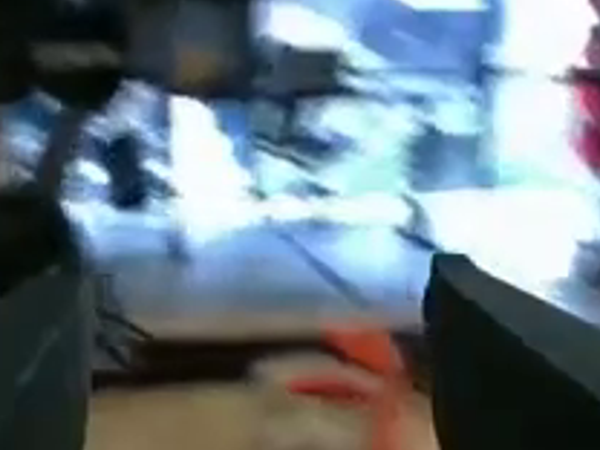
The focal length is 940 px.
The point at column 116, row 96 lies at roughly 0.6 meters from the camera.
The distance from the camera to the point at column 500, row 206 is 3.8 meters.
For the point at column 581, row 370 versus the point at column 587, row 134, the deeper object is the point at column 587, row 134.
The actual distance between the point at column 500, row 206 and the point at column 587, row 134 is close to 0.5 meters.
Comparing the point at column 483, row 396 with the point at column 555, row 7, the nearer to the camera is the point at column 483, row 396.
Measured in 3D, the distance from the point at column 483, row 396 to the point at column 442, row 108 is 3.8 meters.
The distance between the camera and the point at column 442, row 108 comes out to 3.8 meters.
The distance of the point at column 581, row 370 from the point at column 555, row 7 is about 4.0 meters.
